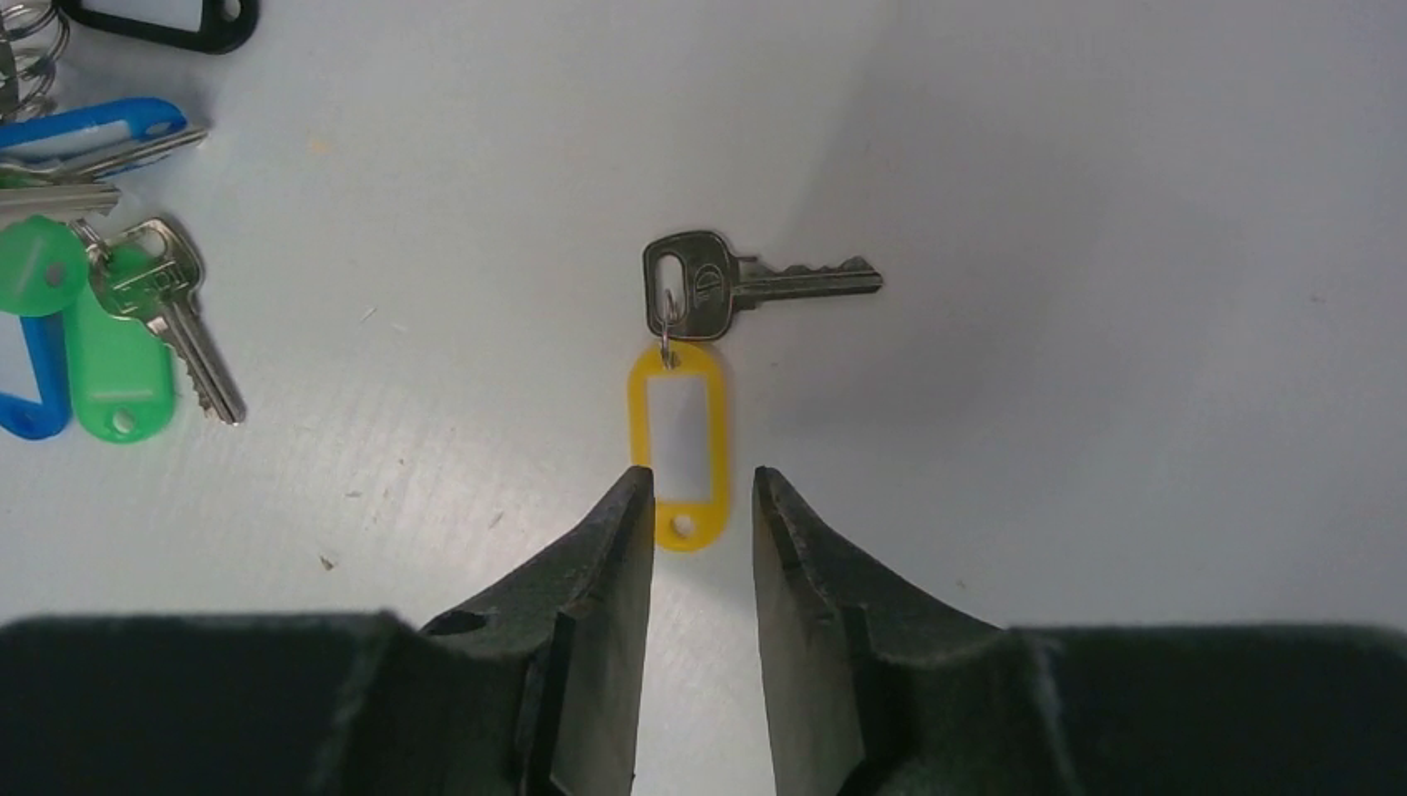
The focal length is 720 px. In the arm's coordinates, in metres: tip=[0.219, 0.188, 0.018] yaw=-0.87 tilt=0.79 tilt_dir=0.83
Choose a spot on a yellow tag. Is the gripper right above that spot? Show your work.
Yellow tag: pixel (691, 523)
Going straight down, the gripper lands at: (710, 464)
Gap right in the image ≈ -0.005 m
Gap up in the image ≈ -0.014 m
Image right, in the arm's axes = (cos(yaw), sin(yaw)) = (cos(-0.87), sin(-0.87)) = (0.645, -0.764)
Image up, in the arm's axes = (-sin(yaw), cos(yaw)) = (0.764, 0.645)
Move = gap right · image right + gap up · image up = -0.005 · (0.645, -0.764) + (-0.014) · (0.764, 0.645) = (-0.014, -0.005) m
Goal = tip + move = (0.219, 0.188) + (-0.014, -0.005) = (0.205, 0.183) m
Length of the move = √((-0.014)² + (-0.005)²) = 0.015 m
Lined up (within 0.02 m)? 0.015 < 0.02, so yes
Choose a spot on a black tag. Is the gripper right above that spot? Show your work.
Black tag: pixel (226, 32)
Going straight down, the gripper lands at: (710, 464)
Gap right in the image ≈ -0.113 m
Gap up in the image ≈ 0.100 m
Image right, in the arm's axes = (cos(yaw), sin(yaw)) = (cos(-0.87), sin(-0.87)) = (0.645, -0.764)
Image up, in the arm's axes = (-sin(yaw), cos(yaw)) = (0.764, 0.645)
Move = gap right · image right + gap up · image up = -0.113 · (0.645, -0.764) + 0.100 · (0.764, 0.645) = (0.004, 0.151) m
Goal = tip + move = (0.219, 0.188) + (0.004, 0.151) = (0.223, 0.339) m
Length of the move = √(0.004² + 0.151²) = 0.151 m
Lined up (within 0.02 m)? 0.151 ≥ 0.02, so no
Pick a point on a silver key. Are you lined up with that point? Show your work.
Silver key: pixel (148, 297)
Going straight down, the gripper lands at: (710, 464)
Gap right in the image ≈ -0.136 m
Gap up in the image ≈ 0.039 m
Image right, in the arm's axes = (cos(yaw), sin(yaw)) = (cos(-0.87), sin(-0.87)) = (0.645, -0.764)
Image up, in the arm's axes = (-sin(yaw), cos(yaw)) = (0.764, 0.645)
Move = gap right · image right + gap up · image up = -0.136 · (0.645, -0.764) + 0.039 · (0.764, 0.645) = (-0.058, 0.129) m
Goal = tip + move = (0.219, 0.188) + (-0.058, 0.129) = (0.161, 0.317) m
Length of the move = √((-0.058)² + 0.129²) = 0.141 m
Lined up (within 0.02 m)? 0.141 ≥ 0.02, so no
